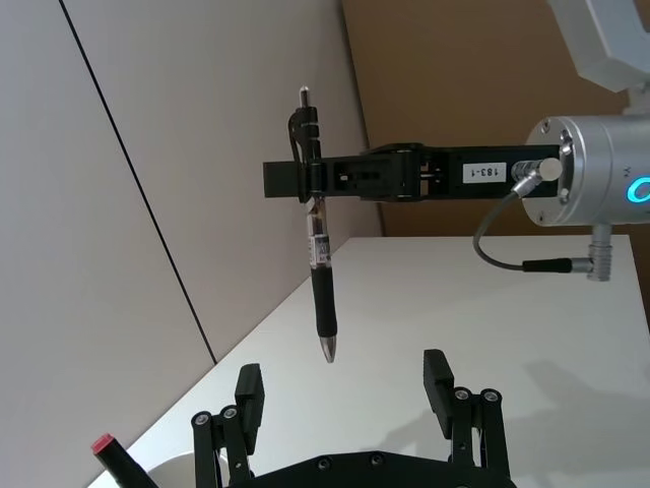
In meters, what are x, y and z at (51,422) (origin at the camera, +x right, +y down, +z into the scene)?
(-0.283, 0.189, 0.407)

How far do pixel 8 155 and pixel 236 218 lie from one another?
11.75 inches

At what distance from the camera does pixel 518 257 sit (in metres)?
0.707

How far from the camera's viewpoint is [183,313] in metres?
0.542

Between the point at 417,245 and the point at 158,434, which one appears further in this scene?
the point at 417,245

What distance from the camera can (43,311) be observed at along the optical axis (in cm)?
40.0

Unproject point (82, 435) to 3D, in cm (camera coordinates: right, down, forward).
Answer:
(-26.7, 21.6, 43.3)

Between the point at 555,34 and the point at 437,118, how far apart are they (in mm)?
240

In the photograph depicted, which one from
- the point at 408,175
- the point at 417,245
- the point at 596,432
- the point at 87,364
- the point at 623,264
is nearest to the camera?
the point at 408,175

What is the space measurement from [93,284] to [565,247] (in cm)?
72.7

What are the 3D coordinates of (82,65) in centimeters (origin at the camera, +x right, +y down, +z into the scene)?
(-26.4, -18.6, 42.8)

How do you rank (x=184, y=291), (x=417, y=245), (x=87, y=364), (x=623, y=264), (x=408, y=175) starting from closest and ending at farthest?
(x=408, y=175)
(x=87, y=364)
(x=184, y=291)
(x=623, y=264)
(x=417, y=245)

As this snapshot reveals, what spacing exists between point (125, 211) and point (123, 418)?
245mm

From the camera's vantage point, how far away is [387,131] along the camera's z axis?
884 millimetres

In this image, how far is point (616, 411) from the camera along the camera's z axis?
1.277 feet

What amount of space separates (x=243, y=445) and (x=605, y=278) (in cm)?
20.2

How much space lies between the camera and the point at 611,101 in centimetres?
65.8

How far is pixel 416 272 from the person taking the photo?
0.728 meters

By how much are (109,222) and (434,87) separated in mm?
638

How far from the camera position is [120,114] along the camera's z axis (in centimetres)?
46.5

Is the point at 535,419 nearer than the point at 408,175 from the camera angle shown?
No

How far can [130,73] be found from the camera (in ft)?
1.548

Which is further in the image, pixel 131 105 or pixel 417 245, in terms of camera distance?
pixel 417 245
